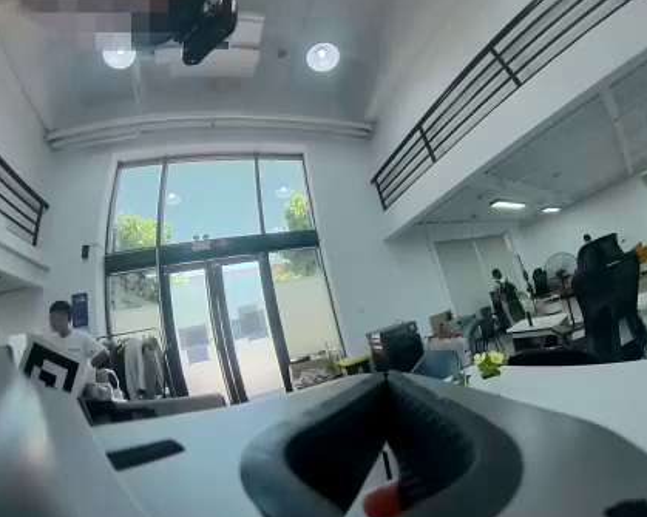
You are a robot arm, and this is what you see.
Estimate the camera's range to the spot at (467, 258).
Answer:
4.550 metres
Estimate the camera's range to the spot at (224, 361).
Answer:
3.223 metres
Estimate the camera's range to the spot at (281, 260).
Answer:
3.864 metres
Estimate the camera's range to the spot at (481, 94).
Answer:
1.999 metres
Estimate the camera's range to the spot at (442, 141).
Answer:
2.646 metres
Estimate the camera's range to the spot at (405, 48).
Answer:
2.770 metres
